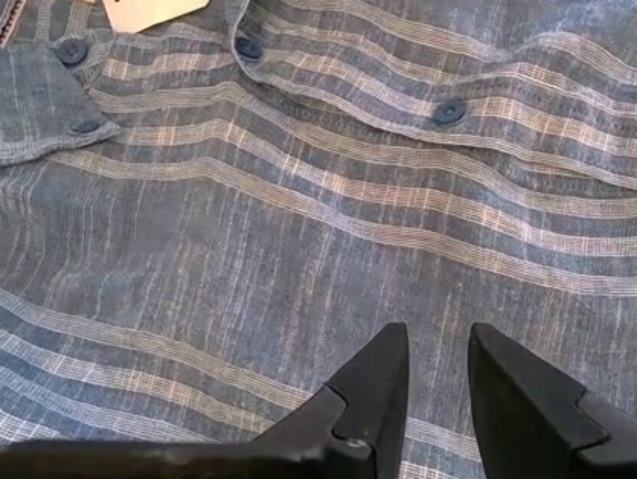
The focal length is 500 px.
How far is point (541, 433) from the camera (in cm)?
6.5
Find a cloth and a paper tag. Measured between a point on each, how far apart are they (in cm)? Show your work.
Cloth: at (192, 206), depth ≈ 20.2 cm
Paper tag: at (140, 5), depth ≈ 22.1 cm
Offset in the image plane ≈ 9.8 cm
Depth offset = 22.1 − 20.2 = 1.9 cm
Distance = √(offset in the image plane² + depth offset²) = √(9.8² + 1.9²) = 10.0 cm
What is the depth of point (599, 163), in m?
0.195
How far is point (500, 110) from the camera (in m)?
0.199
